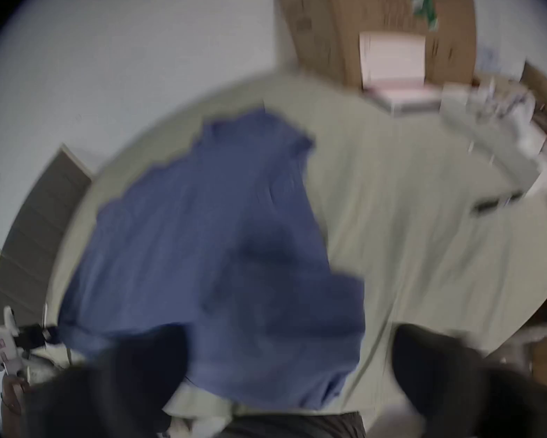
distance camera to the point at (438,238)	16.5 cm
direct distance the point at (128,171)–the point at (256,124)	50.7 cm
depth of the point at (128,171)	57.0 cm
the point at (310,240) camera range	20.9 cm
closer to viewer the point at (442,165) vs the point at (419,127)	the point at (442,165)
